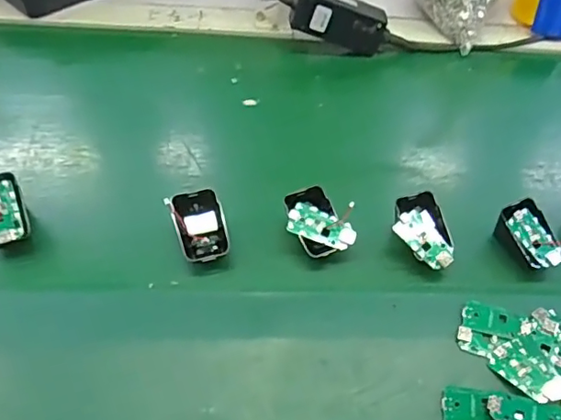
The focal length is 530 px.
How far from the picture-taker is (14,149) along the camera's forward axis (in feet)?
2.084

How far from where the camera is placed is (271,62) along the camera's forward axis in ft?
2.371

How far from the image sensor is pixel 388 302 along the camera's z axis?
0.489 m

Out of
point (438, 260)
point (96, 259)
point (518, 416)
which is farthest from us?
point (96, 259)

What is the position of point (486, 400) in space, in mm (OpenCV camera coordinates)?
(175, 162, 411)

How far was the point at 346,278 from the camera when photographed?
1.699ft

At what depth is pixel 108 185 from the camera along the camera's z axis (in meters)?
0.594

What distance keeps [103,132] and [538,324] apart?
0.504m

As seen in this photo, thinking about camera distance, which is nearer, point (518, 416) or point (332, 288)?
point (518, 416)

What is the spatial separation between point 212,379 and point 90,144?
316 millimetres

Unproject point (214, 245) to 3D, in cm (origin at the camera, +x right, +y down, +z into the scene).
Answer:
(-6.0, 3.8, 52.4)

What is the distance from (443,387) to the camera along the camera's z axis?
1.397 feet

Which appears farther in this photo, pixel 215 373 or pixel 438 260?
pixel 438 260

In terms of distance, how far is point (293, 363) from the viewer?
1.467 ft

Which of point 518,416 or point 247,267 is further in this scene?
point 247,267

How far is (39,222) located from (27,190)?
4.1 cm

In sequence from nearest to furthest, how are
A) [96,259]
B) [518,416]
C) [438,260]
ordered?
[518,416], [438,260], [96,259]

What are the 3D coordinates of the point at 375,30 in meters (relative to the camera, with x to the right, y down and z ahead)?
(0.125, -0.219, 0.713)

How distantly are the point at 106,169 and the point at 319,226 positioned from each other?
0.797 feet

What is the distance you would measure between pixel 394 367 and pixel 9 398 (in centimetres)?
31.8

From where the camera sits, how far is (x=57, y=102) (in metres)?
0.695

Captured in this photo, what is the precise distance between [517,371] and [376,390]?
125 mm

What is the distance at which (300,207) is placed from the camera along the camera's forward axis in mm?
523
